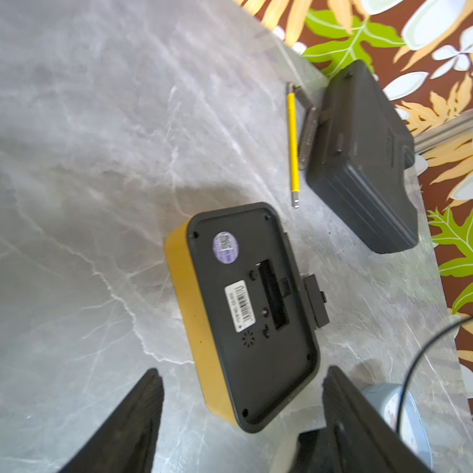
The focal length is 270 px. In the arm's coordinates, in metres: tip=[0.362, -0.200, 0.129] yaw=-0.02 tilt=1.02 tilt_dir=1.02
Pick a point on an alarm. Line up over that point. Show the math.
Alarm: pixel (226, 360)
Where the gripper would land: (134, 363)
Offset right in the image ≈ 0.049 m
Offset up in the image ≈ 0.002 m
Image right, in the arm's axes = (cos(yaw), sin(yaw)) = (cos(-0.02), sin(-0.02)) = (1.000, -0.020)
Image up, in the arm's axes = (-sin(yaw), cos(yaw)) = (0.020, 1.000)
Move = offset right × image right + offset up × image up = 0.049 × (1.000, -0.020) + 0.002 × (0.020, 1.000) = (0.049, 0.001) m
Goal = tip + move = (0.362, -0.200) + (0.049, 0.001) = (0.411, -0.199) m
Length of the move = √(0.049² + 0.001²) = 0.049 m
Lined up already (within 0.02 m)? 0.049 ≥ 0.02, so no
